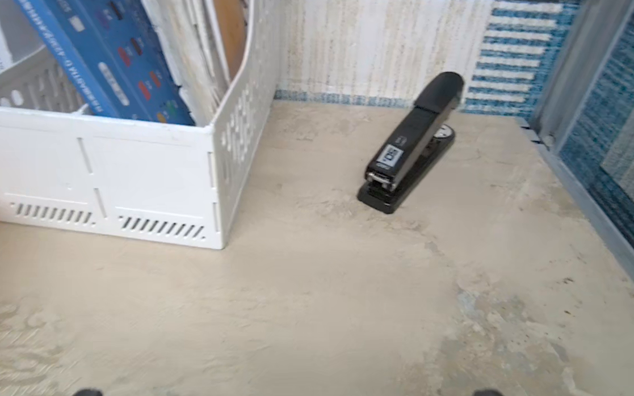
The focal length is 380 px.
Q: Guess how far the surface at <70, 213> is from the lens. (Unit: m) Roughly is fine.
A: ~0.26m
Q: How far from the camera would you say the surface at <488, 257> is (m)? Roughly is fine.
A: ~0.29m
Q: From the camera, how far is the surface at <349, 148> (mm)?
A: ~387mm
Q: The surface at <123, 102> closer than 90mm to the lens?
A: No
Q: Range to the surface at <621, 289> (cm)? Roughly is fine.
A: ~28cm
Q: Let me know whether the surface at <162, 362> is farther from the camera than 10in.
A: No
